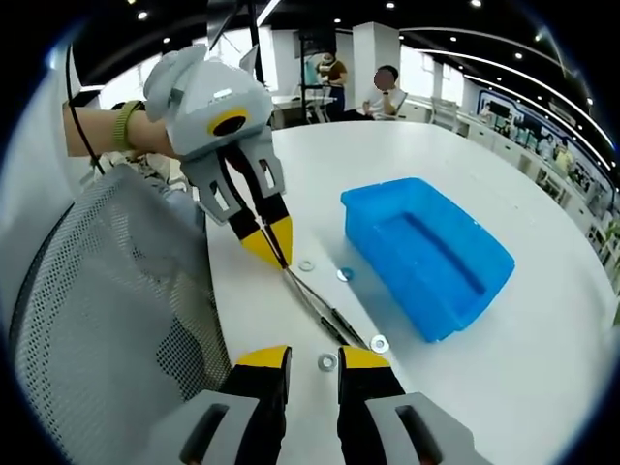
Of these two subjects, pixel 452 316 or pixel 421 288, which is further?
pixel 421 288

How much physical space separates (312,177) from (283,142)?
9.73 inches

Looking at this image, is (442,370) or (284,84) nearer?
(442,370)

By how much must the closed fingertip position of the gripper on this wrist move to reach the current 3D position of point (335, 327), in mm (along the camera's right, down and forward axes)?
(15, 5, 33)

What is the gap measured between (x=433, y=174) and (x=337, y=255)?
31.1cm

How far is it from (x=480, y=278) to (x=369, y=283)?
129mm

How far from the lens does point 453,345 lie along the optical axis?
13.4cm

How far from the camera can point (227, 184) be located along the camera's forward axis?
15.1 cm

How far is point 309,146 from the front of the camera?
18.40 inches

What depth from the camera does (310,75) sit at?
1360 mm

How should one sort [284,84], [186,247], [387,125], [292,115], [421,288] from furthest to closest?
[284,84]
[292,115]
[387,125]
[186,247]
[421,288]

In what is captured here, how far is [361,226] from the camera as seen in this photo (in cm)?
18.9

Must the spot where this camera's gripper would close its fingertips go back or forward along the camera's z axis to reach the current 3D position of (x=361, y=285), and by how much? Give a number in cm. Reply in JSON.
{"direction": "forward", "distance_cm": 6.2}

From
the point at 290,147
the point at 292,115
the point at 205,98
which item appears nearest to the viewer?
the point at 205,98

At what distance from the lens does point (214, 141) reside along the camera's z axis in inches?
4.48

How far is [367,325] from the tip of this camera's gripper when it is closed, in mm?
54

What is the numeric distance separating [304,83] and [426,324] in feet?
6.490

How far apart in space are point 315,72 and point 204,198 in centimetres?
193.7

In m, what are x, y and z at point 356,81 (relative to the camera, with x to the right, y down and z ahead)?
(0.813, -3.117, 2.865)

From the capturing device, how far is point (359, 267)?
0.662 feet

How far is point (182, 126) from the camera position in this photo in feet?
0.279

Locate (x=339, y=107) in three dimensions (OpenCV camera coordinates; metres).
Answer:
(0.311, -1.636, 1.973)

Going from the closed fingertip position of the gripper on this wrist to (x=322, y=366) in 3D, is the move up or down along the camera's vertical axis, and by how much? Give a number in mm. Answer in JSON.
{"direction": "down", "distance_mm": 29}

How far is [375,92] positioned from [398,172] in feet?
6.381

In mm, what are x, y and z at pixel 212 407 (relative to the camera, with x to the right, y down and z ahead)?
(-33, 52, 45)

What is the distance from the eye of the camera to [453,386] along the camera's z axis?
10.8 centimetres

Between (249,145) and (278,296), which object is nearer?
(249,145)
